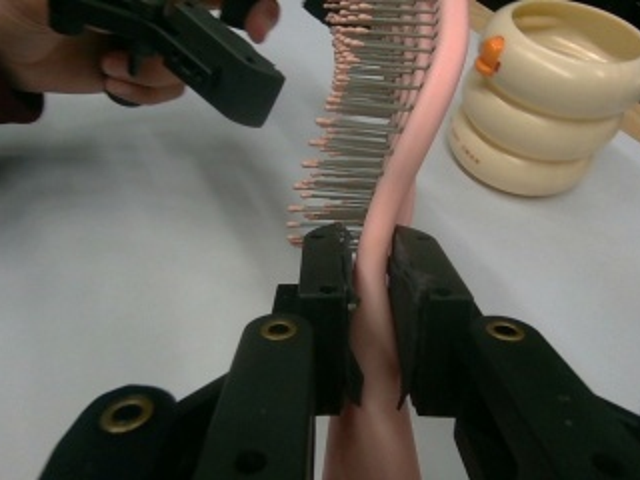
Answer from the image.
**Depth check: is pixel x=131, y=345 in front of the pink hairbrush at x=401, y=169 from the camera's point of view?**
no

**Tell me the distance from the viewpoint to pixel x=493, y=71. Reply in plain English.**
It's 25.5 cm away.

**How far is pixel x=371, y=349 from the pink hairbrush at x=401, y=169? Reply in plain English.**
Looks like 3.7 cm.

**Of pixel x=469, y=121 and pixel x=433, y=359, which is a longer way from the camera? Reply in plain English.**
Probably pixel x=469, y=121.

**Please report the distance between the lens and pixel x=137, y=375. Reply in plain English.**
Roughly 20.9 cm from the viewpoint.

**In this picture, how far from the camera is pixel x=371, y=349? Reply in plain English.**
That's 8.9 cm.

**What's the z-distance of pixel x=555, y=281 from the camera? Reply in plain English.**
I'd estimate 26.0 cm.

